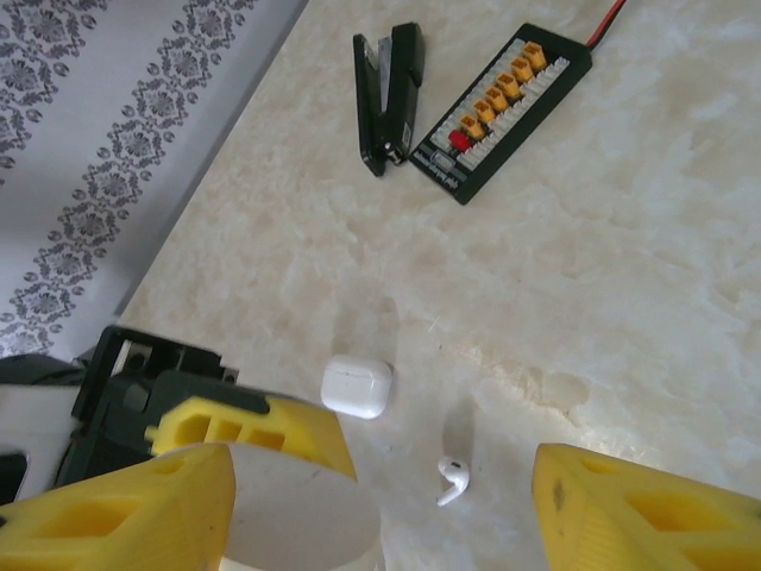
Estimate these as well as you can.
Which of the black clip or the loose earbud seen at x=453, y=478 leaves more empty space between itself and the top of the image?
[A] the loose earbud [B] the black clip
Answer:
[A] the loose earbud
In an image editor, if I drag the loose earbud seen at x=453, y=478 horizontally until it overlaps the gripper, which direction, left or right, do I drag?
[A] right [B] left
Answer:
[B] left
